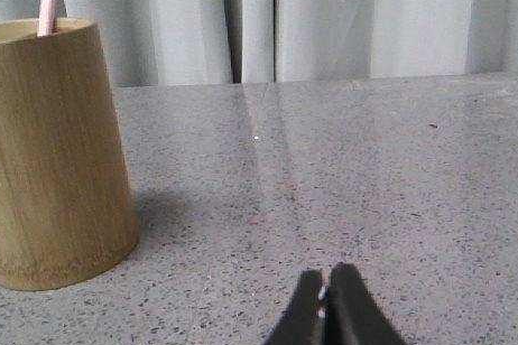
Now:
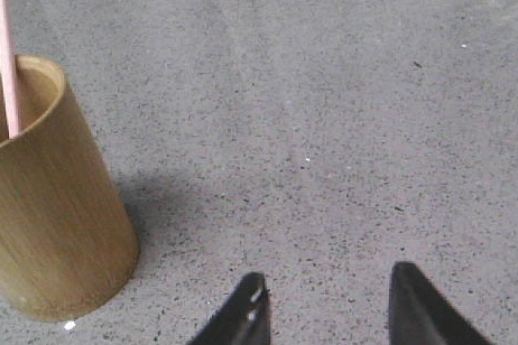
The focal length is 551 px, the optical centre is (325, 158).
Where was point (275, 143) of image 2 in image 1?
[289, 172]
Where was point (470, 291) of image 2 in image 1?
[497, 274]
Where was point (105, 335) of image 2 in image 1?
[87, 301]
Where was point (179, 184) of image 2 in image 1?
[189, 197]
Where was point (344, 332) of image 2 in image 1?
hidden
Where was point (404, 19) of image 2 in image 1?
[419, 101]
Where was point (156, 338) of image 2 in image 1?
[142, 304]
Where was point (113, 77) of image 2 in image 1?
[139, 133]
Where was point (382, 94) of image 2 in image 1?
[399, 143]
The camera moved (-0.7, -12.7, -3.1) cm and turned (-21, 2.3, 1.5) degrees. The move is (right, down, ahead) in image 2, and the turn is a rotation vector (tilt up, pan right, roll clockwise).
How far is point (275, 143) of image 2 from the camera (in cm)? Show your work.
In image 1: (289, 172)
Lens distortion: small
Corrected for the turn = (289, 172) rotated by (21, -2.3, -1.5) degrees = (261, -37)
Disparity in y = -37 − 143 = -180 px
Pixels from centre = -37 − 158 = -195 px
Depth = (focal length × move down − pixels from centre × move ahead) ÷ disparity = (551 × (-12.7) − (-195) × (-3.1)) ÷ (-180) = (-6997.7 − 604.5) ÷ (-180) = -7602.2 ÷ (-180) = 42.2 cm
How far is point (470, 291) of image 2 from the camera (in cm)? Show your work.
In image 1: (497, 274)
Lens distortion: small
Corrected for the turn = (497, 274) rotated by (21, -2.3, -1.5) degrees = (472, 65)
Disparity in y = 65 − 291 = -226 px
Pixels from centre = 65 − 158 = -93 px
Depth = (focal length × move down − pixels from centre × move ahead) ÷ disparity = (551 × (-12.7) − (-93) × (-3.1)) ÷ (-226) = (-6997.7 − 288.3) ÷ (-226) = -7286 ÷ (-226) = 32.2 cm
